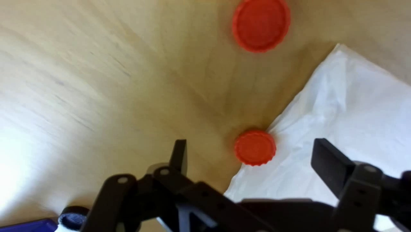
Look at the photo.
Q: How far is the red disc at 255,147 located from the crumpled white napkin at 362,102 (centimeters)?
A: 8.3
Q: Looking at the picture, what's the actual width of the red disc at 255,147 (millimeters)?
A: 33
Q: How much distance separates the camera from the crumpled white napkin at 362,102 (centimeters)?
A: 17.1
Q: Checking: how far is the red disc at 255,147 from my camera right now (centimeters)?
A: 18.3
